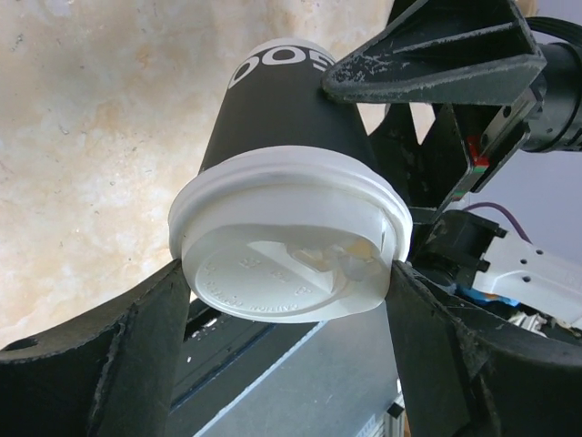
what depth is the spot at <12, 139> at 22.4 centimetres.
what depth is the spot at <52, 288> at 26.5 centimetres.
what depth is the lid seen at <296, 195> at 11.9 centimetres.
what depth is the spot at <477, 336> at 7.8 centimetres.
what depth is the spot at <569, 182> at 65.7 centimetres.
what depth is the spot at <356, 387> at 66.9 centimetres.
